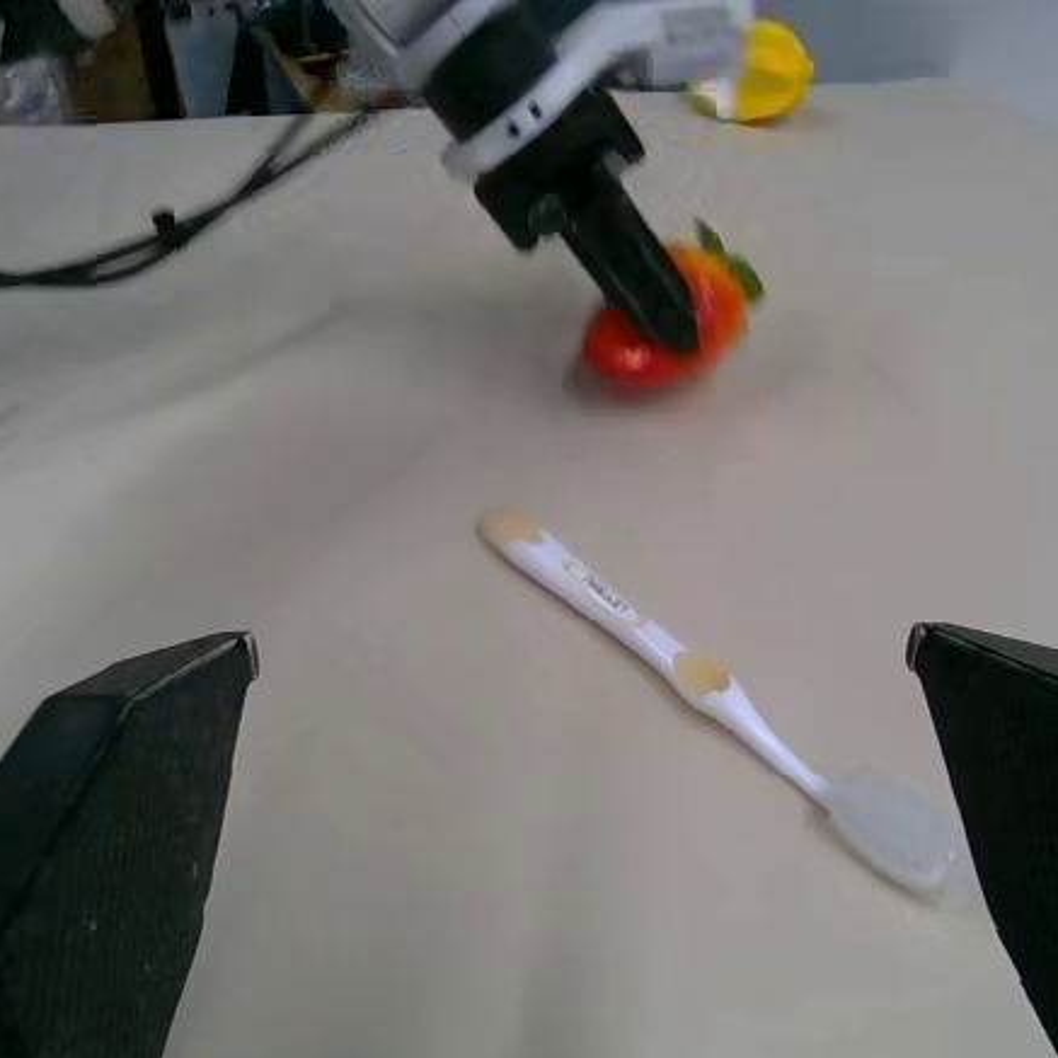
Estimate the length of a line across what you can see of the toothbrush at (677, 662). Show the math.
Physical span ~ 17.5 cm
Endpoints: (487, 514), (947, 872)
Span in pixels = sqrt((947 - 487)**2 + (872 - 514)**2) = 583 px
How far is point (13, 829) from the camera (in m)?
0.062
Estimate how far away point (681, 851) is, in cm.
24.0
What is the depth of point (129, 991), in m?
0.070
